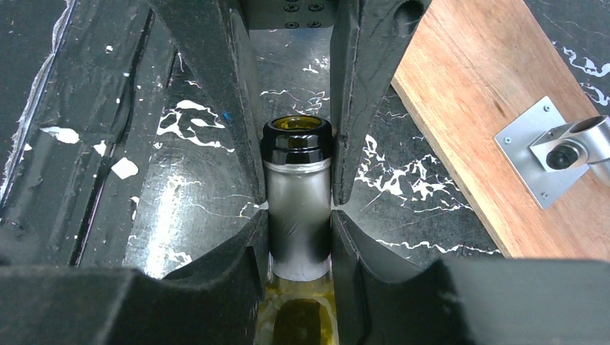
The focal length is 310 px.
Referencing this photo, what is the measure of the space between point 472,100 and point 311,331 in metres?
0.322

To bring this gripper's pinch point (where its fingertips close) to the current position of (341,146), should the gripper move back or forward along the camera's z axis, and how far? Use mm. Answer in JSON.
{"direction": "back", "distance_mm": 36}

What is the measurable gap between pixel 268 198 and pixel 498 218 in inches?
12.01

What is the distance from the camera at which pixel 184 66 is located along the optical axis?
0.994 feet

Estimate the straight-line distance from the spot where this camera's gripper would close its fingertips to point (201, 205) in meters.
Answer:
0.167

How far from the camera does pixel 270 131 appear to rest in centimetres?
11.6

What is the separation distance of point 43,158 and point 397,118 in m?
0.340

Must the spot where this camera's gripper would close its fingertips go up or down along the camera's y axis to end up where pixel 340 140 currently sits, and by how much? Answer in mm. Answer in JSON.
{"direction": "up", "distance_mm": 32}

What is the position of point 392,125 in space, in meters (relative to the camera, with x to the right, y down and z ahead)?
(0.094, -0.055, 0.339)

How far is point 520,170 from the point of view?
0.346 meters

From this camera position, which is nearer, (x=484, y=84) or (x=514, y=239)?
(x=514, y=239)

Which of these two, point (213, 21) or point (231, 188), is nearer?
point (213, 21)

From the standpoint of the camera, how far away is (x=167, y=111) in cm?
29.3

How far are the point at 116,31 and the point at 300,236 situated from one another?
0.297 meters

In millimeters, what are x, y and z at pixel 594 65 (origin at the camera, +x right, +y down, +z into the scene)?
(389, -149, 416)

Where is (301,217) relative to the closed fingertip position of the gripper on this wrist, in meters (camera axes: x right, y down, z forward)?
(0.000, -0.003, -0.025)

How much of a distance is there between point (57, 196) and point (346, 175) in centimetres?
27.3

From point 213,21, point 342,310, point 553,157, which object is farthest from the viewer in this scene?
point 553,157

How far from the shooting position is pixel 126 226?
276 mm

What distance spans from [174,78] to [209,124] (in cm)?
5.6

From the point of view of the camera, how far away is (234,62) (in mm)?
91

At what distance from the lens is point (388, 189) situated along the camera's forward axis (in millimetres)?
327

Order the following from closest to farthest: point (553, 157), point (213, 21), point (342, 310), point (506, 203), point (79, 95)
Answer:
1. point (213, 21)
2. point (342, 310)
3. point (79, 95)
4. point (553, 157)
5. point (506, 203)

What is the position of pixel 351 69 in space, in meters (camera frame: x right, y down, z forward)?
(0.014, -0.032, 0.093)

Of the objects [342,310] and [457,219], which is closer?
[342,310]

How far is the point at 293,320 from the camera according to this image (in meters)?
0.138

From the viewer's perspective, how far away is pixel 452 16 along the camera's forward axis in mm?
363
